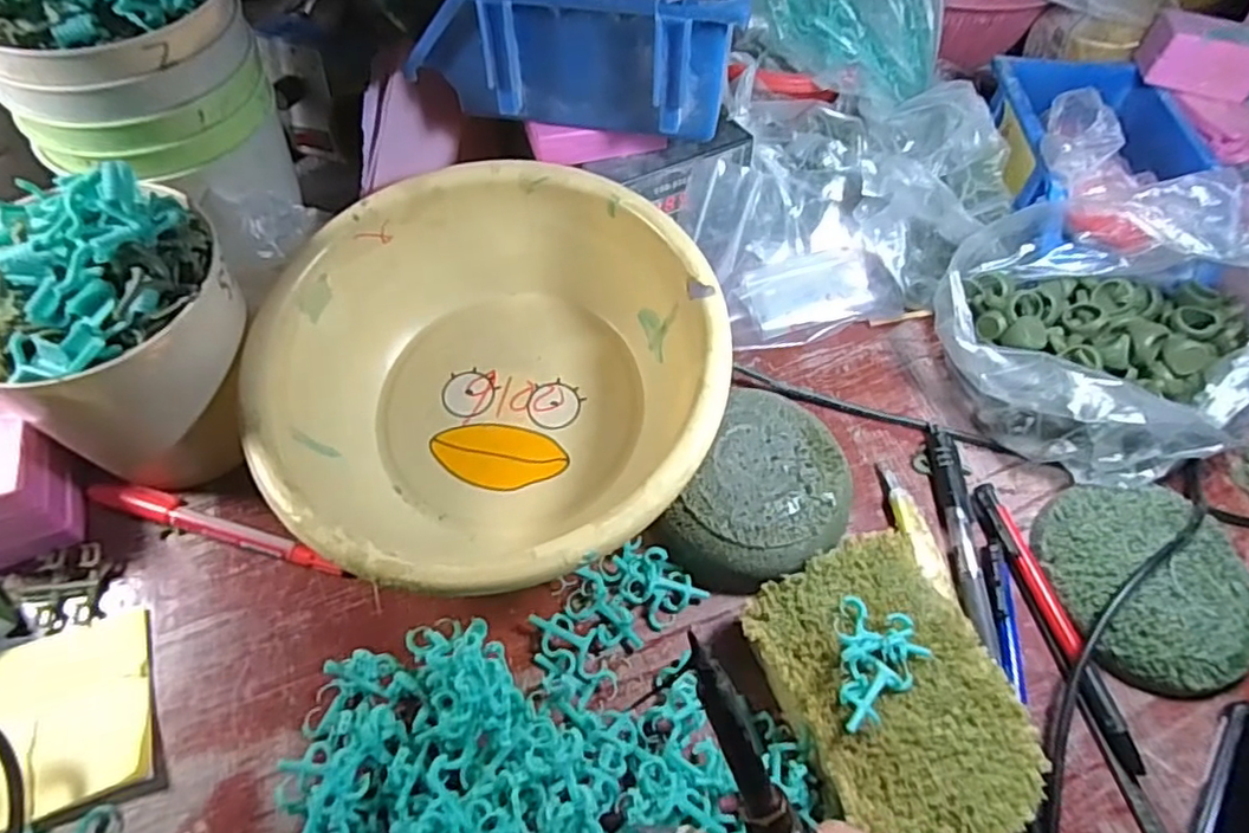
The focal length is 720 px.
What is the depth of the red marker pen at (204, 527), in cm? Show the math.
Edge pixels: (87, 491), (340, 568)
Actual size parallel to the image plane ~ 13.4 cm
Size in pixels = sqrt((340 - 87)**2 + (568 - 491)**2) = 264 px
Distance from the camera = focal length * actual size / size in pixels = 720 * 13.4 / 264 = 36.5 cm
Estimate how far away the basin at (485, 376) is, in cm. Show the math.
Edge pixels: (240, 370), (732, 370)
Actual size parallel to the image plane ~ 25.4 cm
Size in pixels = 732 - 240 = 492 px
Distance from the camera = focal length * actual size / size in pixels = 720 * 25.4 / 492 = 37.2 cm
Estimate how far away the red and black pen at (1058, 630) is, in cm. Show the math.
Edge pixels: (978, 486), (1141, 776)
Actual size parallel to the image plane ~ 16.6 cm
Size in pixels = sqrt((1141 - 978)**2 + (776 - 486)**2) = 333 px
Distance from the camera = focal length * actual size / size in pixels = 720 * 16.6 / 333 = 35.9 cm
